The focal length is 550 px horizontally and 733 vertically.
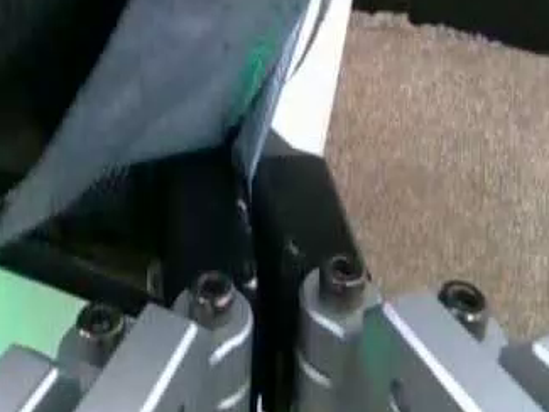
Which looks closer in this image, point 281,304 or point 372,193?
point 281,304

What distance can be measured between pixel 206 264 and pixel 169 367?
2.6cm

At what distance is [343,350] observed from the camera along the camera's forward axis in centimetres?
9.1

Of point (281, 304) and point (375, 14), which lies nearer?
point (281, 304)

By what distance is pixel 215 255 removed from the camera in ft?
0.327

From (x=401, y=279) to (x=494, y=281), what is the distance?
59 mm

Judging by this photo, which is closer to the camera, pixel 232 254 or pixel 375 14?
pixel 232 254

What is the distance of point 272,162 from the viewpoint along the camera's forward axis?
0.396ft

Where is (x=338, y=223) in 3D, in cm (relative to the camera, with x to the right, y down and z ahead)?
(1.2, 0.2, 10.9)

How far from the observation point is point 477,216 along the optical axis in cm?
41.2

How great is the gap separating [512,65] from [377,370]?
45.7 cm

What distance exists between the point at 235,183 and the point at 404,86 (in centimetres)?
38.3

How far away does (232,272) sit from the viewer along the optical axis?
0.097 m

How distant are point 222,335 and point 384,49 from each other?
1.440 feet

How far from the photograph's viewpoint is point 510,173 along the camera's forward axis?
1.421ft

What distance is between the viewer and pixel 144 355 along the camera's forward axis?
74mm

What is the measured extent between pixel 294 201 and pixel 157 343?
0.144 ft

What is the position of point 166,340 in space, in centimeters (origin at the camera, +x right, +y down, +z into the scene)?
(-1.5, 1.4, 7.6)

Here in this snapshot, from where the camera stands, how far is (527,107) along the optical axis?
0.467 metres

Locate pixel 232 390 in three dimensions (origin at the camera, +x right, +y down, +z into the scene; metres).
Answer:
(-0.007, 0.022, 0.090)

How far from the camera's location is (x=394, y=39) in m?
0.504
